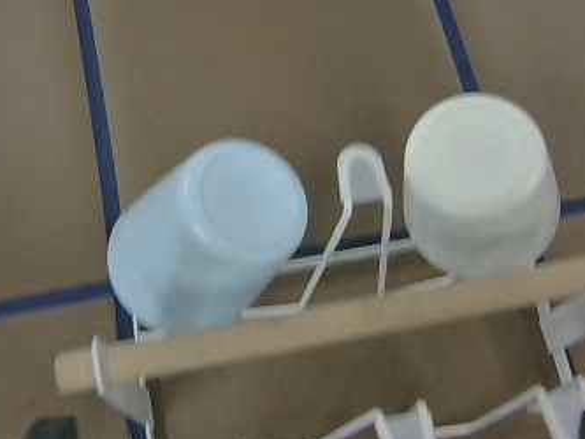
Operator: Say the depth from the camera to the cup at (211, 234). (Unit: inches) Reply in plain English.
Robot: The camera sees the cup at (211, 234) at a depth of 12.6 in.
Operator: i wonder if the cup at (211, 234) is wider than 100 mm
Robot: no
